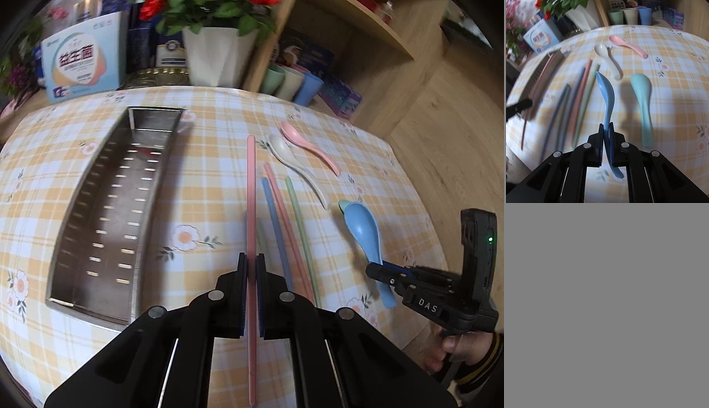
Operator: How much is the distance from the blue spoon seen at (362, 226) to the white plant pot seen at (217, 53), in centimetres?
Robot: 40.7 cm
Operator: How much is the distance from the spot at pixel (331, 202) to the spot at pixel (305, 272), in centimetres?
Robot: 13.2 cm
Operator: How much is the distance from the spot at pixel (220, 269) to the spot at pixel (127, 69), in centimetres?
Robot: 63.3 cm
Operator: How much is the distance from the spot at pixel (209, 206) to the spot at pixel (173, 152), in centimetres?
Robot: 10.5 cm
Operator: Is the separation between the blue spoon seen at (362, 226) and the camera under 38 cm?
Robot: yes
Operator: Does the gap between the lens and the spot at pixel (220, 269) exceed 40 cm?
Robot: no
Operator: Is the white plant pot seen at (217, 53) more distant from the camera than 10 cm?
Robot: yes
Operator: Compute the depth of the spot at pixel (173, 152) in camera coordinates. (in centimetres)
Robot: 25.1 cm
